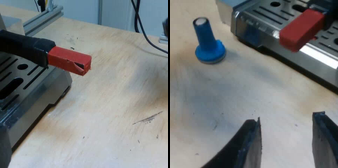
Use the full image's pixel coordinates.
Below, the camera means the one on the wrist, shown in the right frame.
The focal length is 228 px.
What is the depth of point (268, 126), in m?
0.314
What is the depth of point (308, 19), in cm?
21.3
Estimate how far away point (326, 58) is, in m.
0.325
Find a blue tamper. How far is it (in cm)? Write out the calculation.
Location: (209, 44)
Edge pixels: (193, 22), (217, 62)
Size in pixels = √((217 − 193)² + (62 − 22)²) = 47 px
Actual size ≈ 7.4 cm
Depth = focal length × actual size / size in pixels = 228 × 7.4 / 47 = 35.9 cm
